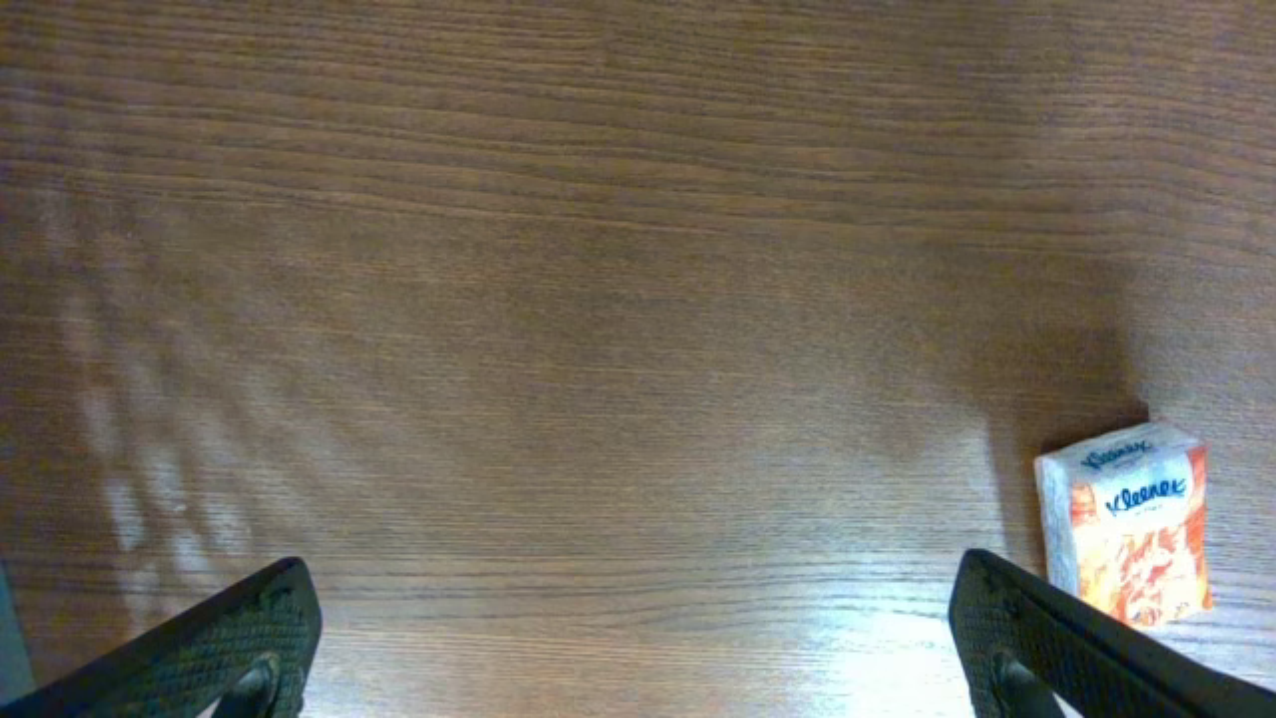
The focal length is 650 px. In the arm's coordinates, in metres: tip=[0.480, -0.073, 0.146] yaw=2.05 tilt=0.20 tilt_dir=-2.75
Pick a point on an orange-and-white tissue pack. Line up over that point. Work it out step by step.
Orange-and-white tissue pack: pixel (1123, 481)
Where the gripper would land: (630, 346)
Offset right in the image ≈ 0.176 m
Offset up in the image ≈ -0.041 m
Image right, in the arm's axes = (cos(yaw), sin(yaw)) = (cos(2.05), sin(2.05)) = (-0.461, 0.887)
Image up, in the arm's axes = (-sin(yaw), cos(yaw)) = (-0.887, -0.461)
Move = offset right × image right + offset up × image up = 0.176 × (-0.461, 0.887) + (-0.041) × (-0.887, -0.461) = (-0.045, 0.175) m
New position = tip + move = (0.480, -0.073) + (-0.045, 0.175) = (0.435, 0.102) m
Distance to move = √((-0.045)² + 0.175²) = 0.181 m
Already lined up (within 0.02 m)? 0.181 ≥ 0.02, so no
